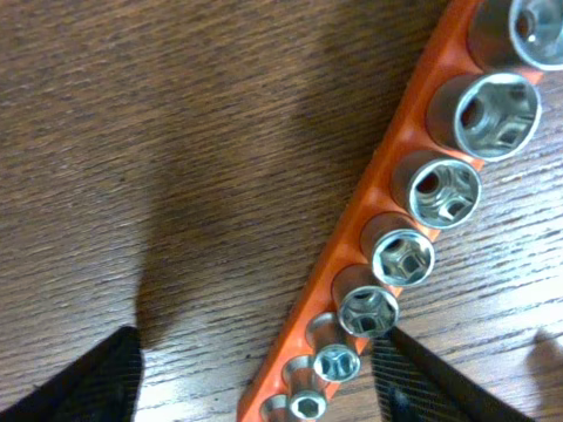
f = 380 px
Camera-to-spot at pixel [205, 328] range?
10.2 centimeters
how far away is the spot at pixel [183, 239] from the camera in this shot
9.4 centimeters
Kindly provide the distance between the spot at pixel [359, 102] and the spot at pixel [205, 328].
6.9 centimeters
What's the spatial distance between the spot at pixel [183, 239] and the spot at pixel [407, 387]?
5.9 centimeters
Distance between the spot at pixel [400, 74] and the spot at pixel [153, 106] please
5.5 centimeters
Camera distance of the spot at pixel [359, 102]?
8.4 centimeters
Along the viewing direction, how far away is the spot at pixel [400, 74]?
8.2 centimeters
